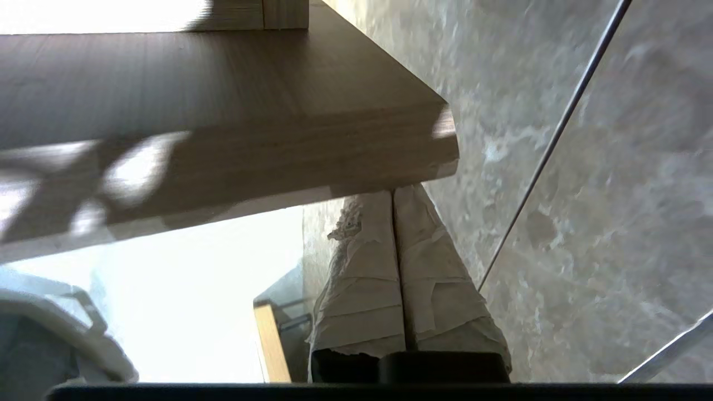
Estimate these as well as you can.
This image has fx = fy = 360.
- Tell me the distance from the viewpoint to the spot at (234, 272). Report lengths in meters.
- 0.824 m
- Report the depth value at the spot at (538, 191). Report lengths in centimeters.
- 18.2 cm
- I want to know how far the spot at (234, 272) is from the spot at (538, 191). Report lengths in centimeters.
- 76.4 cm
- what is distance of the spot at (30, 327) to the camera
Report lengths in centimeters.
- 62.0 cm
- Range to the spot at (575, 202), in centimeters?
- 16.4 cm
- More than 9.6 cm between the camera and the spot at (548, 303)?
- yes
